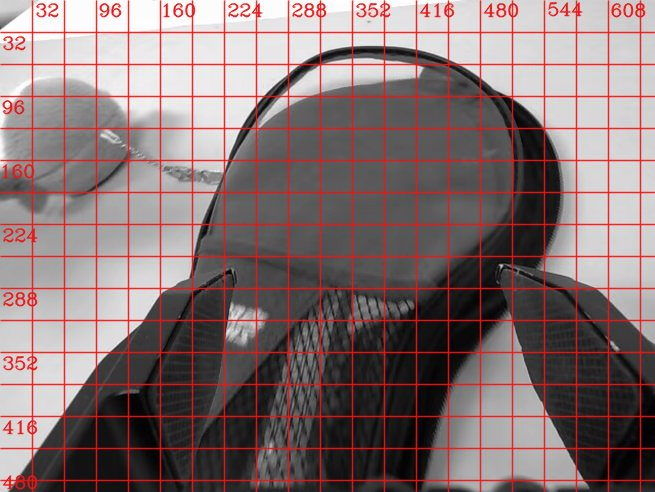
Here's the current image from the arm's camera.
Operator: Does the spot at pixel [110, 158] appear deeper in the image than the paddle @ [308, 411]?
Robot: Yes.
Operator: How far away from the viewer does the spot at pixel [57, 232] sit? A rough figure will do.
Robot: Roughly 30 cm.
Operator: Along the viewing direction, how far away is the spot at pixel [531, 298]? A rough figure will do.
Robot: Roughly 9 cm.
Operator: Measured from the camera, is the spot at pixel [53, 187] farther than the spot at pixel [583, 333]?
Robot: Yes.
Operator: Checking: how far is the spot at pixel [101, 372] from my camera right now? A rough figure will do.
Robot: Roughly 6 cm.
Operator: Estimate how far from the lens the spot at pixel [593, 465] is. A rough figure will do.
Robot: Roughly 7 cm.
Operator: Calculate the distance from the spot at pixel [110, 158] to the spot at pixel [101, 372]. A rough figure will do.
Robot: Roughly 27 cm.
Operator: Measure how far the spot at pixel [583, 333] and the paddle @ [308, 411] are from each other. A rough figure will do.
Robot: Roughly 11 cm.
